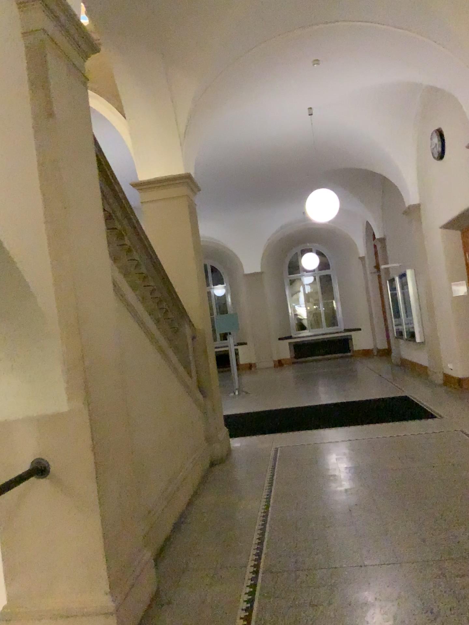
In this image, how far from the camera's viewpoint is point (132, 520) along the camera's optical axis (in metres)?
2.86

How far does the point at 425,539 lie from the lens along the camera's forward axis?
3229 mm

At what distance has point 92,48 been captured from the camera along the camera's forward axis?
312 cm

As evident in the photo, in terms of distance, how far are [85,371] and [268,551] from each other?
5.72 ft

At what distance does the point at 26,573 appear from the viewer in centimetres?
251

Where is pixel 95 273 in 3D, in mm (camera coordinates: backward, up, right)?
(-2816, 174, -747)

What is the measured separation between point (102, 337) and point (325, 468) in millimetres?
3048

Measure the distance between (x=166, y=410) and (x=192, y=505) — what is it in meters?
0.82

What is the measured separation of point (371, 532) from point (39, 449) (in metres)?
2.21

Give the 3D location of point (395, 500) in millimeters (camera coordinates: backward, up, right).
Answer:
(-3928, -1470, 1224)

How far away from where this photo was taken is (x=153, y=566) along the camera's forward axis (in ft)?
10.8

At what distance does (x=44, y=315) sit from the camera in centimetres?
245

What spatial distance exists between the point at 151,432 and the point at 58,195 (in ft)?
6.75

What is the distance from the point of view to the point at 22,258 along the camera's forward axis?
7.58 feet

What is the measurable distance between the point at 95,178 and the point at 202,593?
245 cm

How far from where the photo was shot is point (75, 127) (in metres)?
2.90

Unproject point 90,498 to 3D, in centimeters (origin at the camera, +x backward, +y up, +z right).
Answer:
(-248, -92, -68)

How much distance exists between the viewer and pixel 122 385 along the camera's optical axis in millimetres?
3223

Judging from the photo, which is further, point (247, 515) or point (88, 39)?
point (247, 515)
